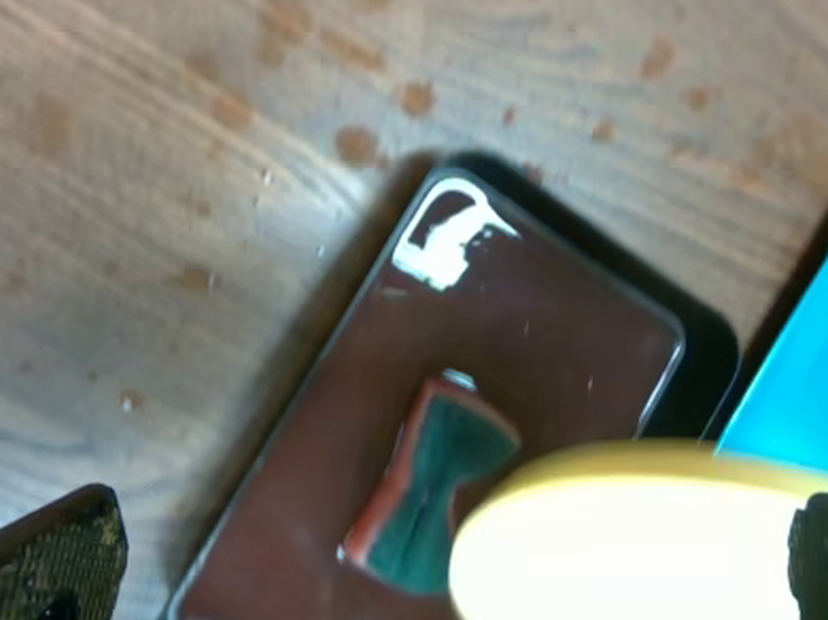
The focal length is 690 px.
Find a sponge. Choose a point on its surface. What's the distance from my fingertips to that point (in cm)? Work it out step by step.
Where the fingertips would meet: at (452, 524), depth ≈ 9.5 cm
Sponge: at (459, 444), depth ≈ 32.7 cm
Forward = object depth − fingertip depth = 32.7 − 9.5 = 23.2 cm
Right of the fingertips ≈ 0.1 cm
Down from the fingertips ≈ 4.4 cm
Total distance = √(forward² + right² + down²) = √(23.2² + 0.1² + 4.4²) = 23.6 cm
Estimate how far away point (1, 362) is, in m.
0.287
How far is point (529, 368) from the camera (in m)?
0.354
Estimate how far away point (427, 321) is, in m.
0.336
